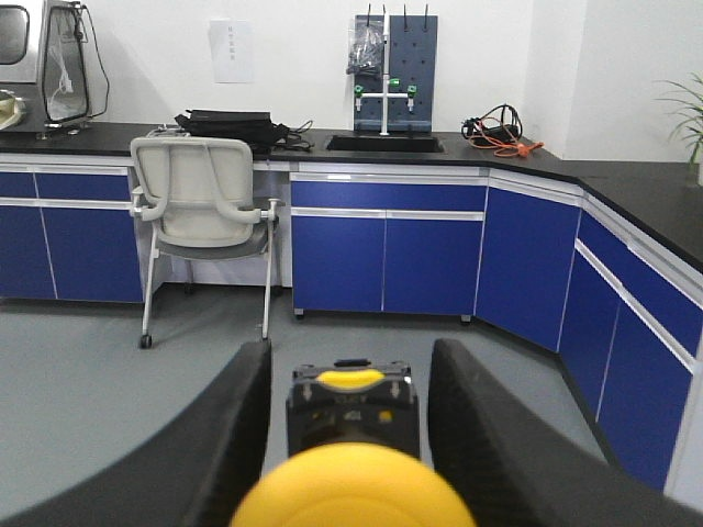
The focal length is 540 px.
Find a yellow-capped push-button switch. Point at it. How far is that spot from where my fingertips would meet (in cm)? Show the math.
Where the fingertips would meet: pixel (349, 381), depth ≈ 12.0 cm
Yellow-capped push-button switch: pixel (355, 379), depth ≈ 11.1 cm
Ahead = object depth - fingertip depth = 11.1 - 12.0 = -0.9 cm
Right of the fingertips ≈ 0.1 cm
Down from the fingertips ≈ -0.3 cm
Total distance = √(ahead² + right² + down²) = √((-0.9)² + 0.1² + (-0.3)²) = 1.0 cm
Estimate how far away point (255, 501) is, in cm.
9.9
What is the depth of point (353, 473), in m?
0.081
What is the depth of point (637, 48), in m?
1.972
